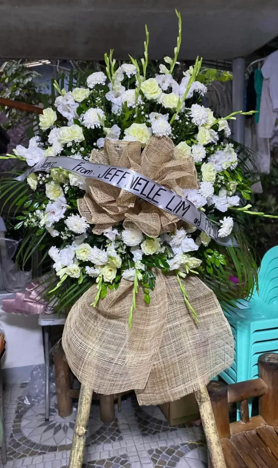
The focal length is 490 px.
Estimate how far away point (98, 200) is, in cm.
167.3
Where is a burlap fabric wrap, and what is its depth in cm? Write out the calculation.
Pixel: (158, 322)
Endpoints: (135, 144), (152, 402)
Size in the image = sqrt((152 - 135)**2 + (402 - 144)**2) = 259 px
Actual size ~ 96.7 cm
Distance from the camera = focal length * actual size / size in the image = 490 * 96.7 / 259 = 182.9 cm
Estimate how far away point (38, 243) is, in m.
1.91
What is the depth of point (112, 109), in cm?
174.1
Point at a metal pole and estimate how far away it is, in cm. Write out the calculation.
Pixel: (238, 97)
Endpoints: (238, 57), (238, 142)
Size in the image = 142 - 57 = 85 px
Actual size ~ 51.8 cm
Distance from the camera = focal length * actual size / size in the image = 490 * 51.8 / 85 = 298.6 cm
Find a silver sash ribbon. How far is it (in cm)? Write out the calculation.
Pixel: (137, 190)
Endpoints: (45, 158), (236, 244)
Size in the image = sqrt((236 - 45)**2 + (244 - 158)**2) = 209 px
Actual size ~ 70.5 cm
Distance from the camera = focal length * actual size / size in the image = 490 * 70.5 / 209 = 165.3 cm
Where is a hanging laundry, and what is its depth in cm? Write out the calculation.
Pixel: (257, 91)
Endpoints: (257, 123), (259, 68)
Size in the image = sqrt((259 - 257)**2 + (123 - 68)**2) = 55 px
Actual size ~ 34.4 cm
Distance from the camera = focal length * actual size / size in the image = 490 * 34.4 / 55 = 306.5 cm
